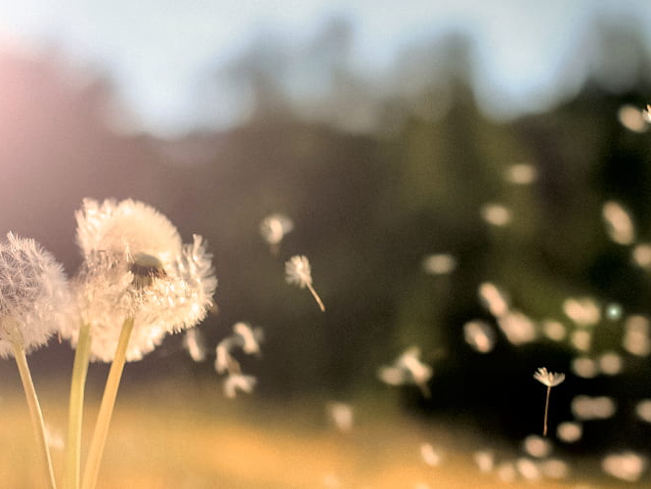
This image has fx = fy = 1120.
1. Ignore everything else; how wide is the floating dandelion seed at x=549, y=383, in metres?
0.007 metres
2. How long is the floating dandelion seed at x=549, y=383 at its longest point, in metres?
0.018 metres
